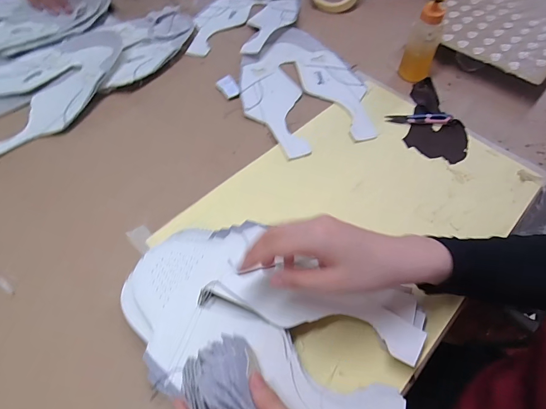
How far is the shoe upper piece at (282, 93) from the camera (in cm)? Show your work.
Opposite edges: (276, 38), (374, 138)
Real size ~ 23.1 cm
Apparent size = sqrt((374 - 276)**2 + (138 - 38)**2) = 140 px
Focal length ~ 350 px
Depth = focal length * real size / apparent size = 350 * 23.1 / 140 = 57.8 cm
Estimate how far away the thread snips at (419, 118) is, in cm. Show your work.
Opposite edges: (385, 119), (453, 119)
Real size ~ 10.7 cm
Apparent size = 453 - 385 = 68 px
Depth = focal length * real size / apparent size = 350 * 10.7 / 68 = 55.1 cm
